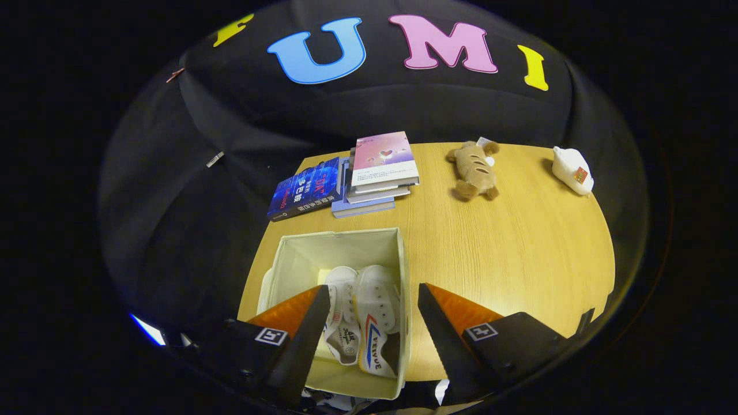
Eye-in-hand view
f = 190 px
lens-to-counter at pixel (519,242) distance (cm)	32.5
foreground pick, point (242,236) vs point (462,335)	point (462,335)
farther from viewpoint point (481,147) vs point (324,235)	point (481,147)
